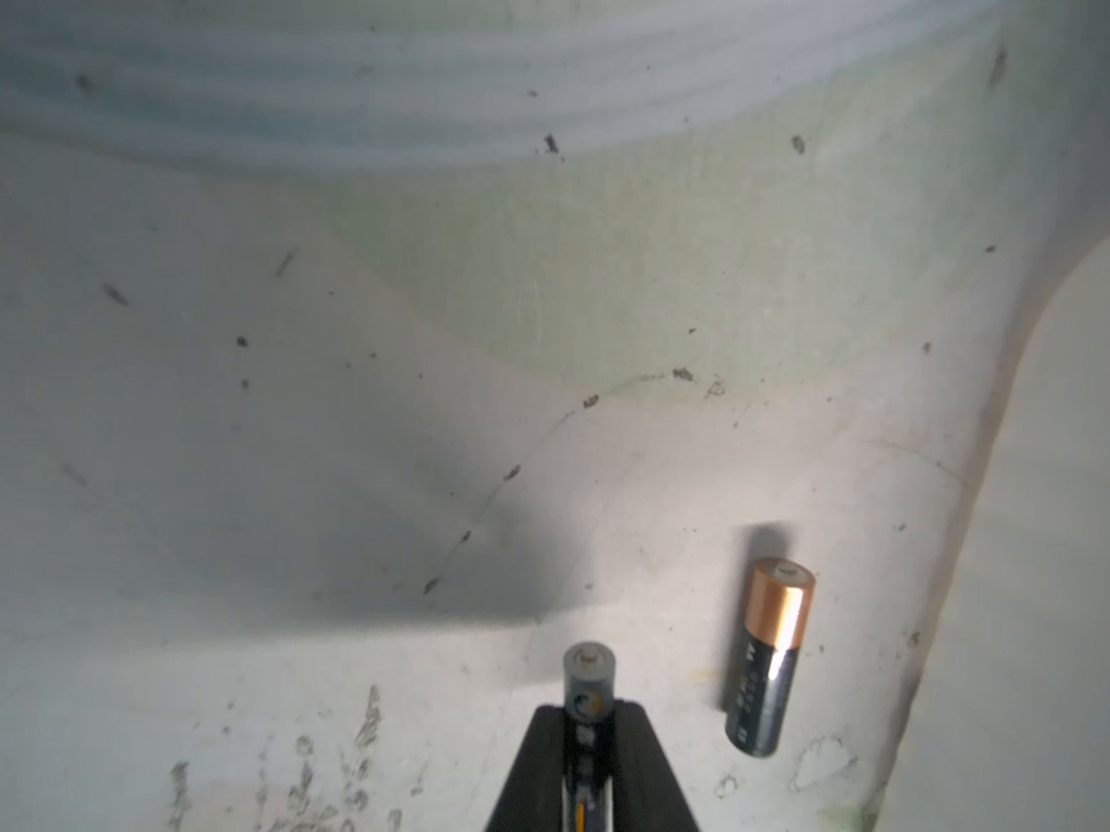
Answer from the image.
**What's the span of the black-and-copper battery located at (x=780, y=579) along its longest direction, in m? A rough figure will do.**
I'd guess 0.05m.

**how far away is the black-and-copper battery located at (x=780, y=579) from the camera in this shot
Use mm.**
I'd estimate 111mm.

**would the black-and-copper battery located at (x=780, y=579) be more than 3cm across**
nope

